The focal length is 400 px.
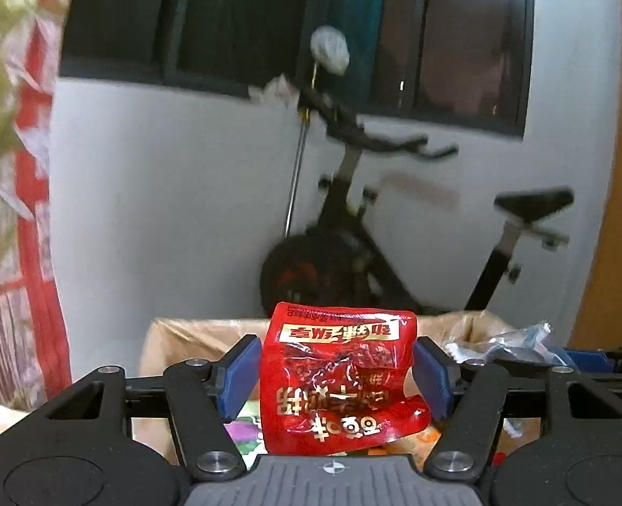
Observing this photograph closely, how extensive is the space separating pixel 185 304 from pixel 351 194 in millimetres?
686

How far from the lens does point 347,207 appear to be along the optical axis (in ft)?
4.30

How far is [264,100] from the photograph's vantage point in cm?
148.6

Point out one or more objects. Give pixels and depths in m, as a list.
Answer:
- exercise bike (338, 209): 1.327 m
- open cardboard box (193, 341): 0.284 m
- red snack packet (337, 385): 0.138 m

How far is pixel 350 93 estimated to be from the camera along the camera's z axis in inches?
66.21

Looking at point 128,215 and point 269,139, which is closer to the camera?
point 128,215

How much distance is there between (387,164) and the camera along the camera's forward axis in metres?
1.50

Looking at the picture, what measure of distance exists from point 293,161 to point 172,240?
660 millimetres

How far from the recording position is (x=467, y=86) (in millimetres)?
1353

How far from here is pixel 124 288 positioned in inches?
44.17

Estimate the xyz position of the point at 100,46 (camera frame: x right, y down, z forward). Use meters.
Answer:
(-0.660, -0.630, 0.994)

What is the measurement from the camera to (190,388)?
89 mm

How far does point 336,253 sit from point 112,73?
91.8cm

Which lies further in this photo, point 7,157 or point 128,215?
point 128,215

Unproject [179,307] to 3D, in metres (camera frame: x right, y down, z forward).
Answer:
(-0.457, 0.189, 1.324)

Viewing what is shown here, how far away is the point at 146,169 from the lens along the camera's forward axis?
1.11 meters

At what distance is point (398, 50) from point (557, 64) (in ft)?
2.34
